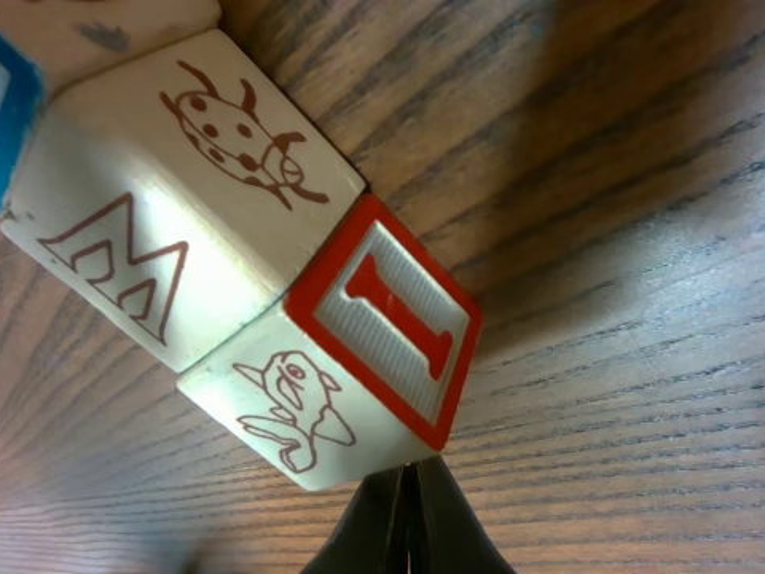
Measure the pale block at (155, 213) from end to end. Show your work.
Real size ≈ 4.0 cm
Edges: (87, 298), (265, 77)
Apparent size = √((265 - 87)² + (298 - 77)²) = 284 px
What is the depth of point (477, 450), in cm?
11.4
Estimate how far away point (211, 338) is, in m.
0.072
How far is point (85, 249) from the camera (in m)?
0.066
